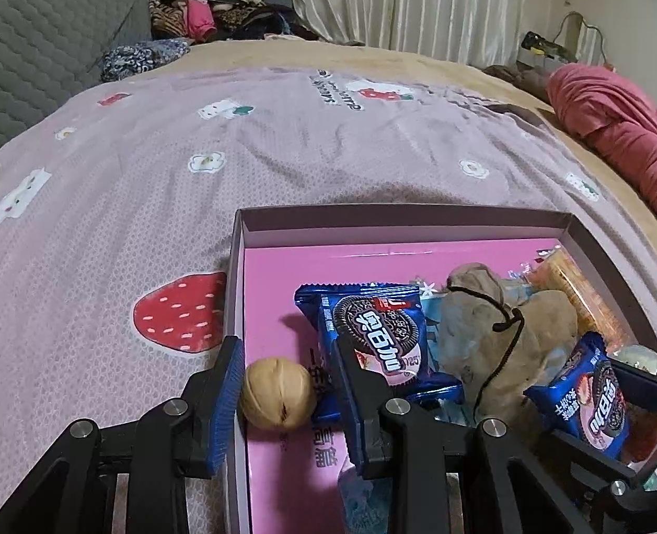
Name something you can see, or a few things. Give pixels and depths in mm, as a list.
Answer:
- pink strawberry-print bedspread (97, 197): 218 mm
- walnut (278, 393): 119 mm
- shallow pink box (405, 214): 216 mm
- beige drawstring pouch (499, 338): 127 mm
- Oreo packet (374, 341): 141 mm

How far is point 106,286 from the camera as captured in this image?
16.3 centimetres

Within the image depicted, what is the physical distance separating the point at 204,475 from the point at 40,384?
128 mm

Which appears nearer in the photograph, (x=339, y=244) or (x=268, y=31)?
(x=339, y=244)

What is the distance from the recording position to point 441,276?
207 millimetres

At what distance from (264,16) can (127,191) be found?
1.55 metres

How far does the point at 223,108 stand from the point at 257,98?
0.188 feet

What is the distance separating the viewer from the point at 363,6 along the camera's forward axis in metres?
1.74

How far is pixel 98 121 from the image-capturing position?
328 mm

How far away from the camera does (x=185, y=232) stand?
204mm

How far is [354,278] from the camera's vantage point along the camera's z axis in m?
0.20

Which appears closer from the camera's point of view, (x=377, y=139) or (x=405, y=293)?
(x=405, y=293)

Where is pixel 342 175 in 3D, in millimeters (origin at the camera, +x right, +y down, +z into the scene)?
(13, -76, 262)

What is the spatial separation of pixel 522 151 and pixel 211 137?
0.42 m

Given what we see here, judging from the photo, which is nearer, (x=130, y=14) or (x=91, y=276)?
(x=91, y=276)

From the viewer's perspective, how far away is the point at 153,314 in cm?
15.9

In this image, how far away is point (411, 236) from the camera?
0.731ft

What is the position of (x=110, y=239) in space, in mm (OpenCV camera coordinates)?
(-153, -19, 189)
